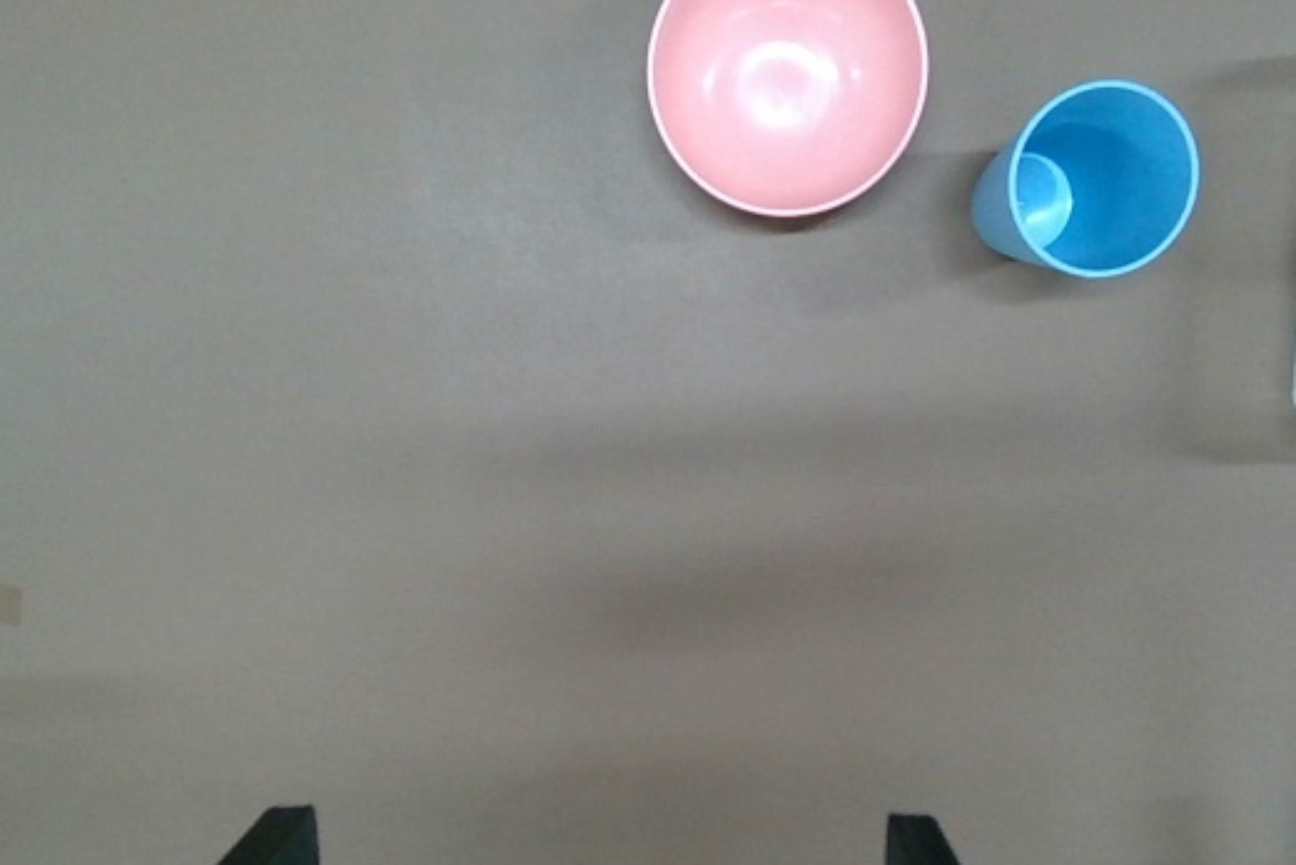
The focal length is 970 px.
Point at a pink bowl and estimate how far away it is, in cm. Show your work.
Position in the image: (783, 63)
Edge pixels: (646, 69), (928, 69)
Size in the image = 928 − 646 = 282 px
True size ≈ 13.6 cm
Distance from the camera = focal length × true size / size in the image = 970 × 13.6 / 282 = 46.8 cm
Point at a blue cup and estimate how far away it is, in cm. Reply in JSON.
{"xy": [1097, 180], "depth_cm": 48.8}
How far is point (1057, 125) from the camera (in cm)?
46.4
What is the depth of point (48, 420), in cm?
54.9
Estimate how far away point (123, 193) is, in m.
0.53
